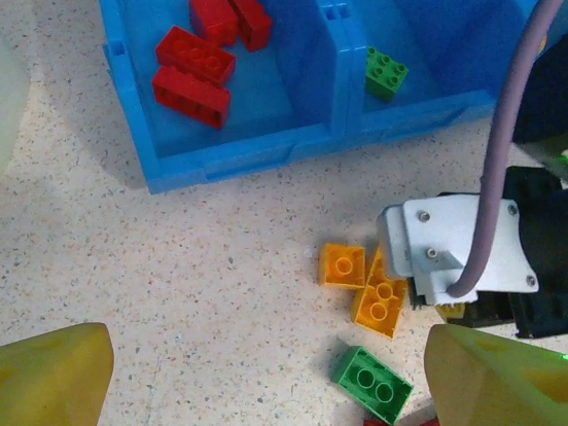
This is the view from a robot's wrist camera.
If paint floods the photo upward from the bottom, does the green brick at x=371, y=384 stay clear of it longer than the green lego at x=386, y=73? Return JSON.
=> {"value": "no"}
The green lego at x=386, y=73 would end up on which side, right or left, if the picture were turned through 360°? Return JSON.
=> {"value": "right"}
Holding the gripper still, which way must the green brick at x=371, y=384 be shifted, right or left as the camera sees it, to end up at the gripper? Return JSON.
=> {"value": "left"}
